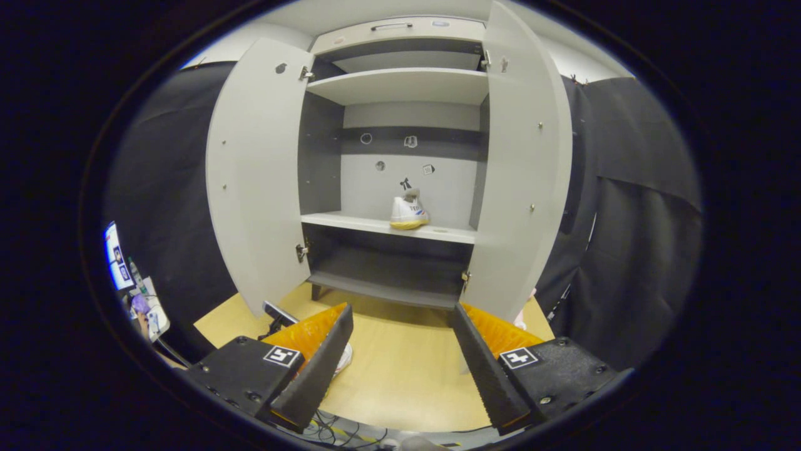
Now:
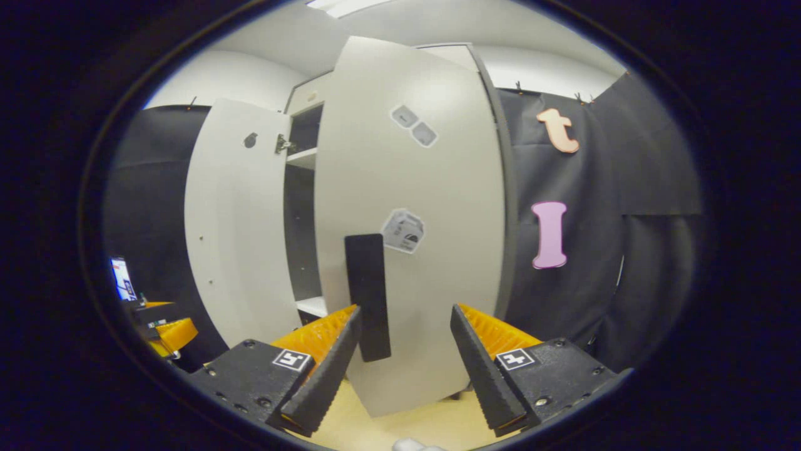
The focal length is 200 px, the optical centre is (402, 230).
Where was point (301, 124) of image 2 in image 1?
[321, 61]
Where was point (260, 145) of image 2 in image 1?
[287, 72]
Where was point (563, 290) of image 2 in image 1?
hidden
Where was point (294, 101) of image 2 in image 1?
[317, 44]
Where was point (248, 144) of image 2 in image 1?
[278, 71]
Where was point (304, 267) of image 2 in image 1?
[310, 181]
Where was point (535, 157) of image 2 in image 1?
hidden
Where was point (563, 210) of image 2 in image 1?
hidden
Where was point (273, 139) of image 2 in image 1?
[298, 69]
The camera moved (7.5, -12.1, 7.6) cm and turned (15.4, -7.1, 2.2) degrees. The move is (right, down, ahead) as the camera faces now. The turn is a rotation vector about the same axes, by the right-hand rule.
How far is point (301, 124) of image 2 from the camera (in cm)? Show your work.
Same point in image 1: (321, 61)
Lens distortion: too large to triangulate
Depth by eye ~ 45.9 cm
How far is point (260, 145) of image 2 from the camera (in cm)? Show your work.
Same point in image 1: (287, 72)
Lens distortion: too large to triangulate
Depth by eye ~ 33.9 cm
